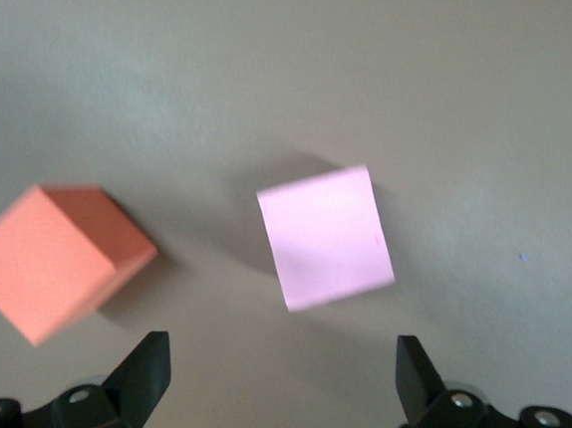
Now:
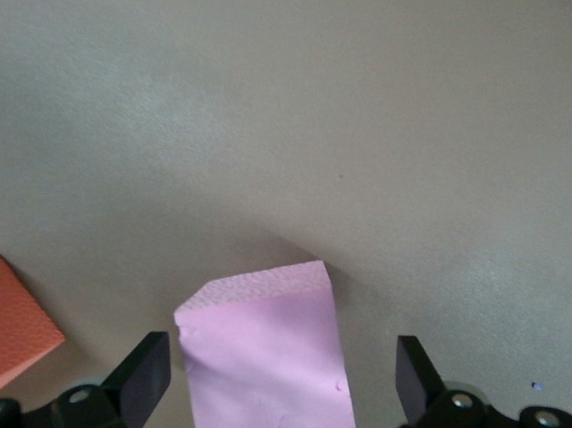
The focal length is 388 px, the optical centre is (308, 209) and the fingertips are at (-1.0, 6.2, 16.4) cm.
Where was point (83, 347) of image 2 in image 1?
[173, 256]
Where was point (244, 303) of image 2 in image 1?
[306, 186]
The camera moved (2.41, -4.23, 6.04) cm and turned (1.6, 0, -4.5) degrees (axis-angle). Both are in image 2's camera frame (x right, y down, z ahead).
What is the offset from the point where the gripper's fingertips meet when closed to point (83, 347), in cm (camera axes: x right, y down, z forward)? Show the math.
In image 1: (173, 256)
Lens distortion: small
With the camera's turn undone = (173, 256) rotated by (-1.6, 0, 4.5) degrees = (169, 256)
Disparity in y = 256 - 347 = -91 px
Pixels from centre = 256 - 209 = 47 px
Depth = (focal length * move down - pixels from centre * move ahead) / disparity = (388 * (-4.23) - 47 * 6.04) / (-91) = (-1641.24 - 283.88) / (-91) = -1925.12 / (-91) = 21.2 cm
Right of the camera ≈ -12.5 cm
Down from the camera ≈ 7.6 cm
Offset = (right, down, depth) - fingertips = (-12.5, 7.6, 21.2) - (-1.0, 6.2, 16.4) = (-11.5, 1.4, 4.8) cm
Is that point where the fingertips would close? no
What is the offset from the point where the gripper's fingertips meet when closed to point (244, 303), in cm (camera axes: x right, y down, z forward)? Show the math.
In image 1: (306, 186)
Lens distortion: small
With the camera's turn undone = (306, 186) rotated by (-1.6, 0, 4.5) degrees = (307, 197)
Disparity in y = 197 - 303 = -106 px
Pixels from centre = 197 - 209 = -12 px
Depth = (focal length * move down - pixels from centre * move ahead) / disparity = (388 * (-4.23) - (-12) * 6.04) / (-106) = (-1641.24 - (-72.48)) / (-106) = -1568.76 / (-106) = 14.8 cm
Right of the camera = (x - centre x) * depth / focal length = (244 - 308) * 14.8 / 388 = -2.4 cm
Down from the camera = (y - centre y) * depth / focal length = (303 - 209) * 14.8 / 388 = 3.6 cm
Offset = (right, down, depth) - fingertips = (-2.4, 3.6, 14.8) - (-1.0, 6.2, 16.4) = (-1.4, -2.6, -1.6) cm
Is that point where the fingertips would close? no
